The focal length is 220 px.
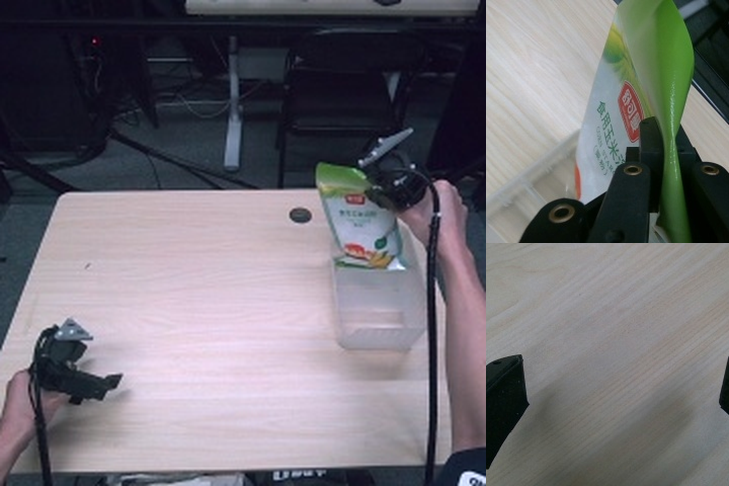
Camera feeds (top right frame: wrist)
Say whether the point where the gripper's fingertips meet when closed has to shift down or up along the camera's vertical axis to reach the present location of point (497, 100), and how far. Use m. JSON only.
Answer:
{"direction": "up", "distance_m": 0.031}

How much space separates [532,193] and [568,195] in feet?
0.130

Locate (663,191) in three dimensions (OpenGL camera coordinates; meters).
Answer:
(0.019, -0.024, -0.074)

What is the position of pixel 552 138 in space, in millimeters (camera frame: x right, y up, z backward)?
(-67, -21, -284)

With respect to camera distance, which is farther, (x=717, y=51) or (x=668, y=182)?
(x=717, y=51)

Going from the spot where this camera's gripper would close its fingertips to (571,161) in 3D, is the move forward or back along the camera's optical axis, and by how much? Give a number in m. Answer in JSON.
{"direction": "forward", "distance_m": 0.172}

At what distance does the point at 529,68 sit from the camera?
30.5cm

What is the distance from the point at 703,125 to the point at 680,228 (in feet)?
1.022

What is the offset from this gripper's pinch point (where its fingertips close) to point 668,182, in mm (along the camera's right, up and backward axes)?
(-4, -14, 38)

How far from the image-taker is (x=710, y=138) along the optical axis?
34.3cm

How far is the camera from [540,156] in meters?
0.274

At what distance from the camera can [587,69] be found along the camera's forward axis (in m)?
0.326

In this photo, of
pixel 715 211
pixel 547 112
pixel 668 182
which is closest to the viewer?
pixel 715 211

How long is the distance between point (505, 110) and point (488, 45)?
92mm

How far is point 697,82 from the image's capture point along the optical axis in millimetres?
1192

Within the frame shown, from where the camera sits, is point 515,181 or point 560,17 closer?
point 515,181

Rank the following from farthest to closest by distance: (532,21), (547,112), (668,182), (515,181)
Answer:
(532,21), (547,112), (515,181), (668,182)

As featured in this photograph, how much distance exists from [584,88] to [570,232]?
0.273 meters

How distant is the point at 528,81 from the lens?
0.299m

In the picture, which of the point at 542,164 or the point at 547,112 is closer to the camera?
the point at 542,164

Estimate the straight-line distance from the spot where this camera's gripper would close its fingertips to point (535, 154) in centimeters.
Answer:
19.9

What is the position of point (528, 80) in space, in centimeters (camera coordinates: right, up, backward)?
(-10.0, 5.3, -29.9)

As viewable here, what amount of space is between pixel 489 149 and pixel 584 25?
0.719 ft

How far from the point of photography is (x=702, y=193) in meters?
0.060

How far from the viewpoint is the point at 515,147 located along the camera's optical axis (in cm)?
27.2

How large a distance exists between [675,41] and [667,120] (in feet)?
0.110

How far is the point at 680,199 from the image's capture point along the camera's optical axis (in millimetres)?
70
